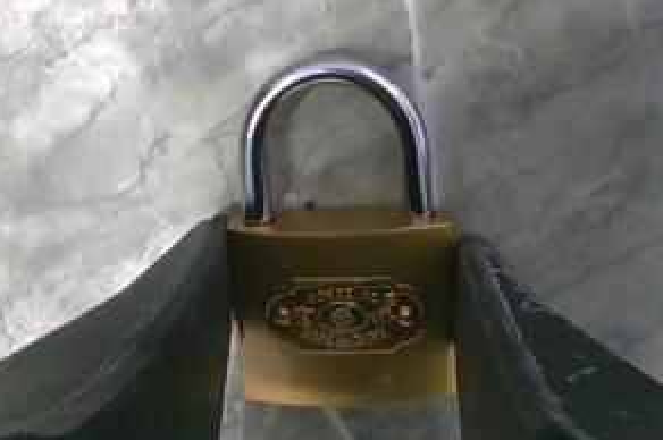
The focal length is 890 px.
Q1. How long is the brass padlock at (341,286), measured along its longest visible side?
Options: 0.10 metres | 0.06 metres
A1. 0.06 metres

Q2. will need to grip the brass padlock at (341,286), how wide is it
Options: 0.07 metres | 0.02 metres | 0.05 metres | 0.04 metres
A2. 0.04 metres

